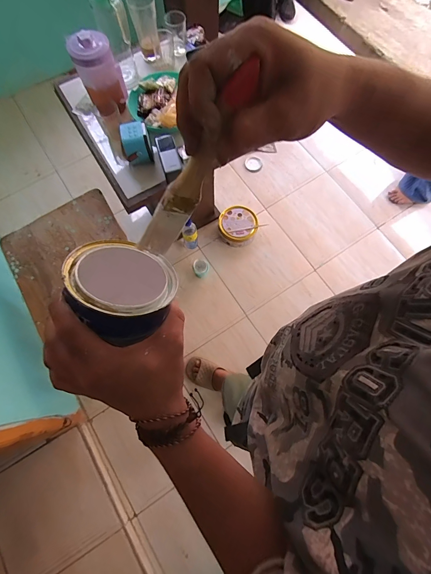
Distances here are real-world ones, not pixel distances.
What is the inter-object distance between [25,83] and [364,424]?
2.748 meters

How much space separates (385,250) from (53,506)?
6.009 feet

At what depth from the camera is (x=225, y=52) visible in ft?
0.567

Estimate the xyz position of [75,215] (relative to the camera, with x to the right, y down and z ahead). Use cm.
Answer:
(-52.6, -27.1, 110.3)

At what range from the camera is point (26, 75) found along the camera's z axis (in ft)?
6.512

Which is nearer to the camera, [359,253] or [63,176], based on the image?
[359,253]

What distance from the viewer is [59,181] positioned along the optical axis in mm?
1594

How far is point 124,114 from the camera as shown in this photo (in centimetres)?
91.1

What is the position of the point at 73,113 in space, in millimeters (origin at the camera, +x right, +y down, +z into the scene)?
(-456, -555, 938)

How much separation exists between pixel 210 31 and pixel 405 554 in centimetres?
234.1

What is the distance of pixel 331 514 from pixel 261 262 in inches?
48.96

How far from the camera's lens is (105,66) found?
2.552 feet

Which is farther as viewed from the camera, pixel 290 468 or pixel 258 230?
pixel 258 230

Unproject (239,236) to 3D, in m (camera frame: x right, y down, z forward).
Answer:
(0.112, -0.234, 1.362)

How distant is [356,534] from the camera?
17.2cm

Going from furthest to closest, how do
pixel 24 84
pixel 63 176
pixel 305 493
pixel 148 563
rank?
pixel 24 84, pixel 63 176, pixel 148 563, pixel 305 493

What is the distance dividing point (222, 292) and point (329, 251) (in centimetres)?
56.1

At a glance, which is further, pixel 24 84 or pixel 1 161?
pixel 24 84

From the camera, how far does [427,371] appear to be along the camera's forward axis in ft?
0.572

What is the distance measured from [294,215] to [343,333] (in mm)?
1245

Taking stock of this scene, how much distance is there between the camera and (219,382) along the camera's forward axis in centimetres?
116.9

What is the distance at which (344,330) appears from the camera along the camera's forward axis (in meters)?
0.281

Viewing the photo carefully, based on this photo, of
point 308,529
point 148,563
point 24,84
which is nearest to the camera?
point 308,529
